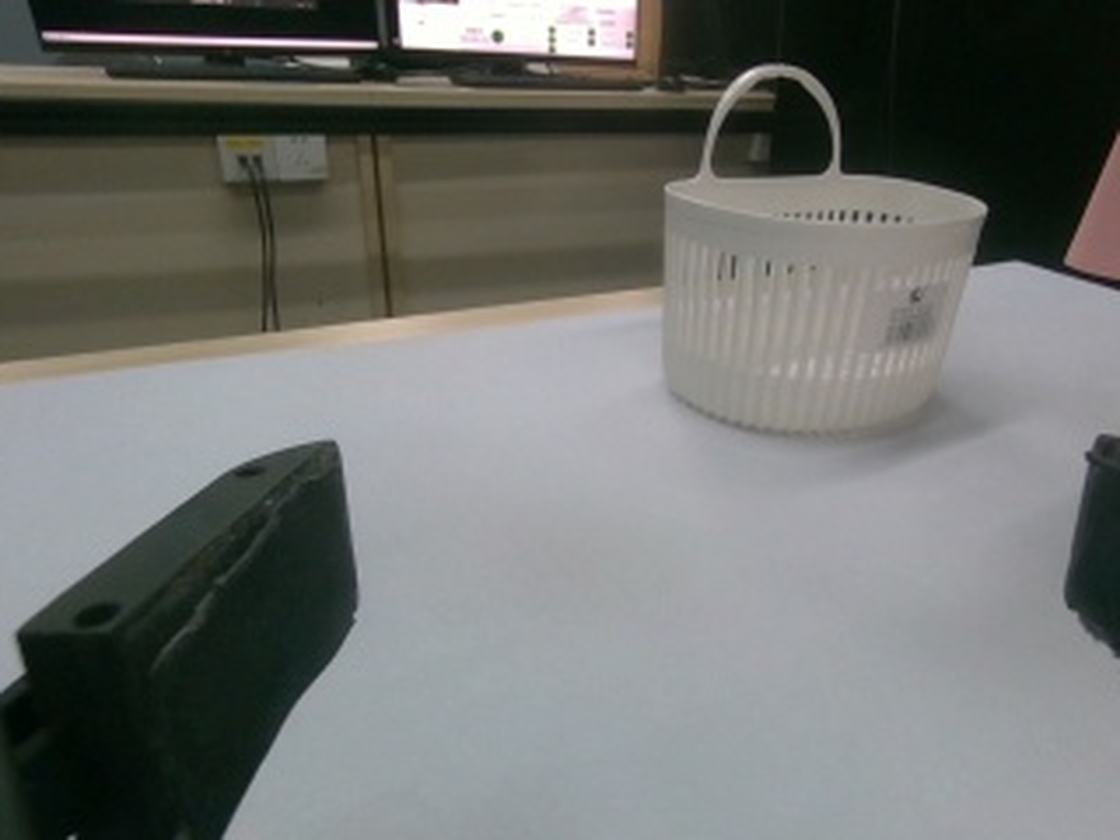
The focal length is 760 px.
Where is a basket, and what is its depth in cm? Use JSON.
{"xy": [817, 260], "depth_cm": 31.1}
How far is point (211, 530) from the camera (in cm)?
6.8
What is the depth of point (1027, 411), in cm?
39.2
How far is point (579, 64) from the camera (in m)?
1.820
